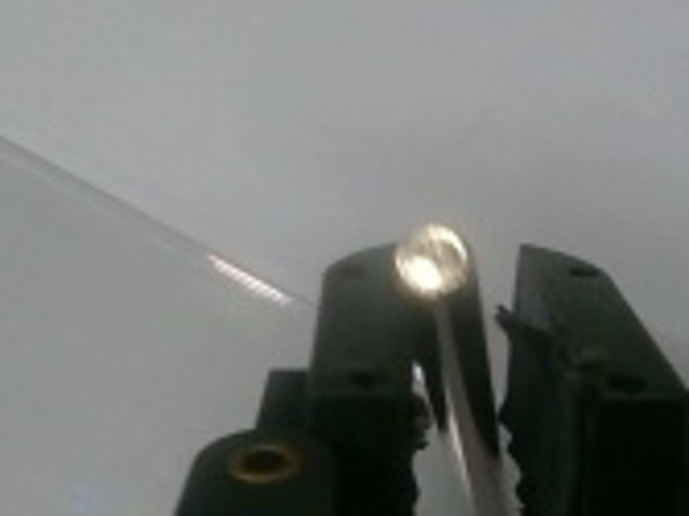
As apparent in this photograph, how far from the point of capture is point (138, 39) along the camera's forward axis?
0.20 m

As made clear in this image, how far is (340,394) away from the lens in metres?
0.08

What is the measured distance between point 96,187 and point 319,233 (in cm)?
4.8

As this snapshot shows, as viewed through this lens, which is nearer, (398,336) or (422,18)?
(398,336)

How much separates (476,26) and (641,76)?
0.113 feet

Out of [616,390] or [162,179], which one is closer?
[616,390]

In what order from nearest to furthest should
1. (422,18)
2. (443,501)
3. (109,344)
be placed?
(443,501), (109,344), (422,18)

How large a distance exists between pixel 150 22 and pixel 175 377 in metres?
0.09

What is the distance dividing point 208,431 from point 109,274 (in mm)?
39

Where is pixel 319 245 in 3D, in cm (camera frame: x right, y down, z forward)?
(-0.4, -0.2, 15.8)

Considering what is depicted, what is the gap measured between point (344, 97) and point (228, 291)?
4.6 cm

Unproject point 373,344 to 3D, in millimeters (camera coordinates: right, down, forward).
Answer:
(3, 8, 85)

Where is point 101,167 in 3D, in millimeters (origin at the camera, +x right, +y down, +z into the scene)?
(-48, -18, 180)

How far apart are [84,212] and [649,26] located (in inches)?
4.45

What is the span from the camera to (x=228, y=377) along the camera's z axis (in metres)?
0.15

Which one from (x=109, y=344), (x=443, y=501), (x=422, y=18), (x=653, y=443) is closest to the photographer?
(x=653, y=443)

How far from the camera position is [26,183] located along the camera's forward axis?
7.14 inches

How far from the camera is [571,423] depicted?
7.7cm

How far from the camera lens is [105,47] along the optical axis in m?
0.20

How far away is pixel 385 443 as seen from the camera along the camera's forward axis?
0.08m

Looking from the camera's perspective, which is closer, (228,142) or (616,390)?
(616,390)

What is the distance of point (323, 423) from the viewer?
0.252 ft

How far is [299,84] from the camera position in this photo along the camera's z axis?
18.0cm
